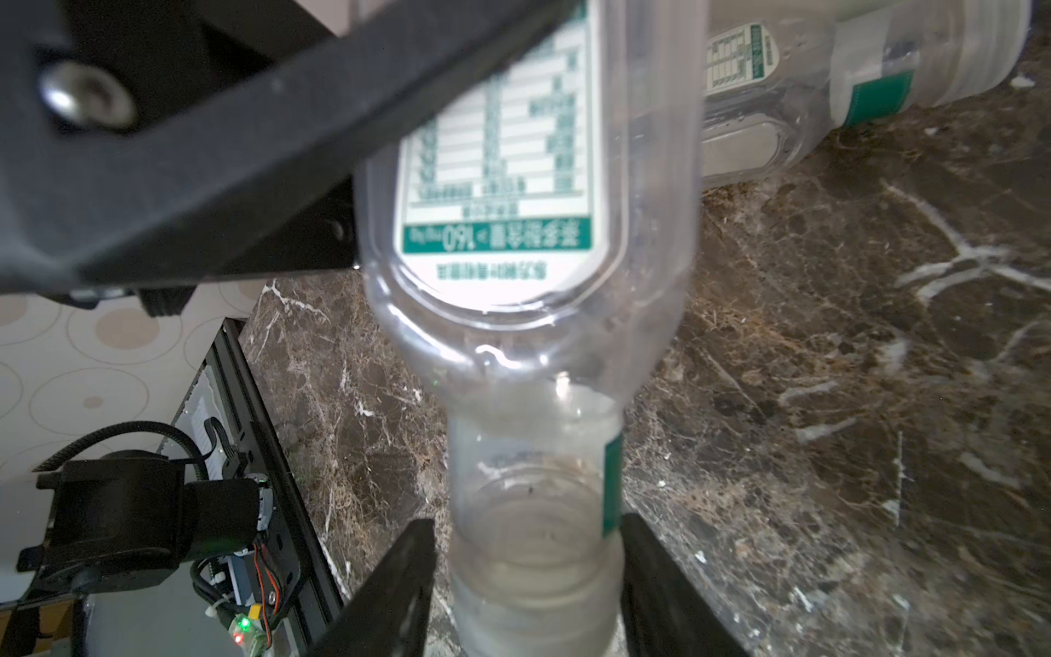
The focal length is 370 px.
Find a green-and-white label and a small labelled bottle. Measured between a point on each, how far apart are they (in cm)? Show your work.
Green-and-white label: at (501, 217), depth ~ 5.1 cm
Small labelled bottle: at (804, 74), depth ~ 15.4 cm
Gap across the image ~ 14.7 cm
Depth gap = 15.4 - 5.1 = 10.3 cm
Straight-line distance = sqrt(gap across the image**2 + depth gap**2) = sqrt(14.7**2 + 10.3**2) = 17.9 cm
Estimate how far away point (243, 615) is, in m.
0.32
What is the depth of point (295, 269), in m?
0.09
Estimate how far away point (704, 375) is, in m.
0.19
